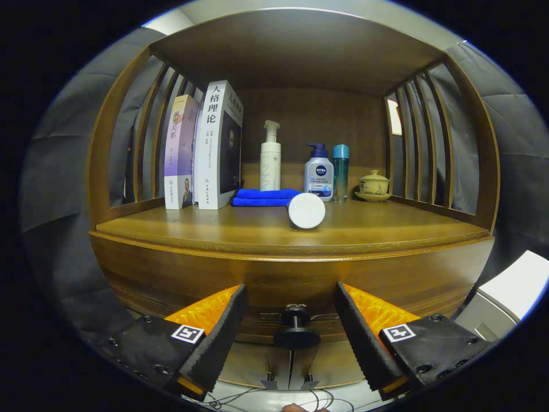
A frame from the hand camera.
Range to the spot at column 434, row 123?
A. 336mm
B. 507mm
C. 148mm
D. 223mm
D
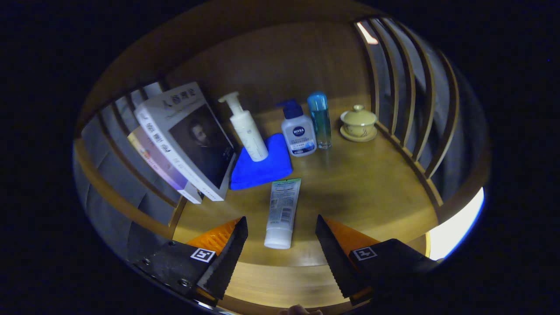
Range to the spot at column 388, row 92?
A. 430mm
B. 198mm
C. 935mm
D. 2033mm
B
